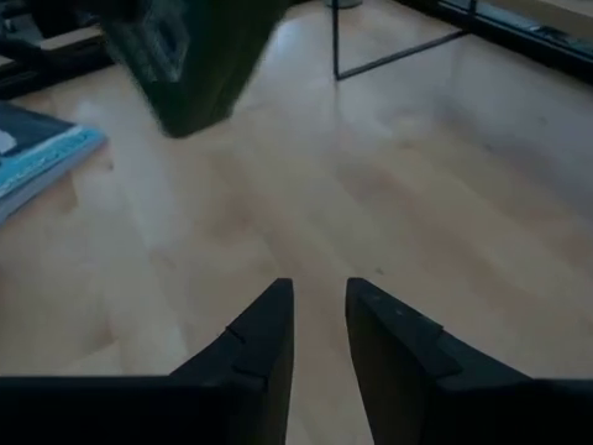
Compute the depth difference, the surface at 24,61 minus the surface at 169,235.
8 in
Kindly provide the distance between the surface at 6,315 and the surface at 258,97.
13 in
I'd like the distance from the camera to the surface at 418,101.
17 in
Looking at this photo, what's the depth of the surface at 6,315?
12 in
